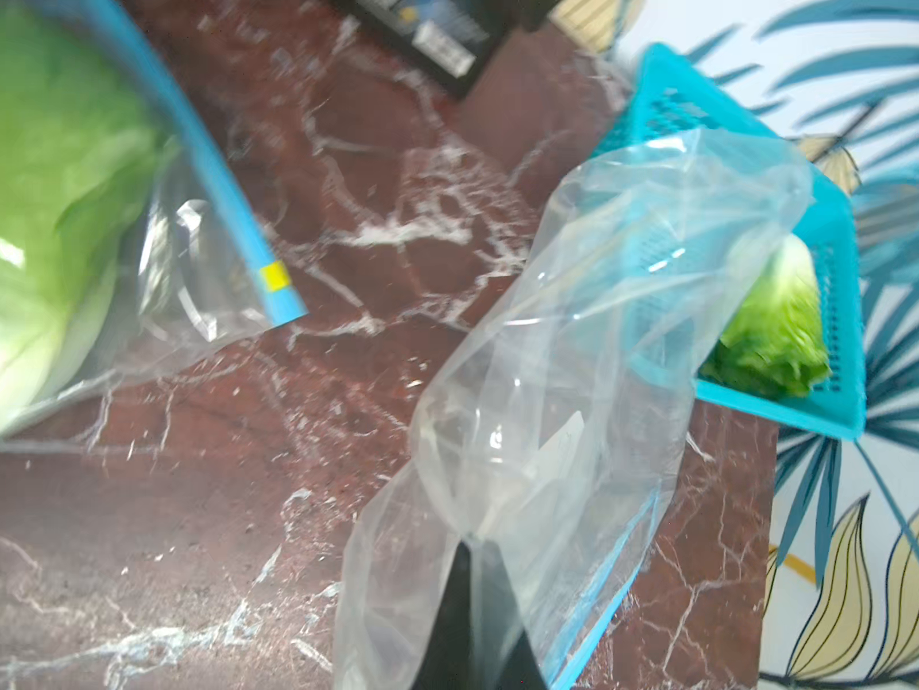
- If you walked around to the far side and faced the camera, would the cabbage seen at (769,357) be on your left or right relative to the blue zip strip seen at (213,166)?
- Left
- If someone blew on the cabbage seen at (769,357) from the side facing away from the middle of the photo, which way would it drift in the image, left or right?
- Left
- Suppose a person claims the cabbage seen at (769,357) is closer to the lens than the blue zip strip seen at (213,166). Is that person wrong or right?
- Wrong
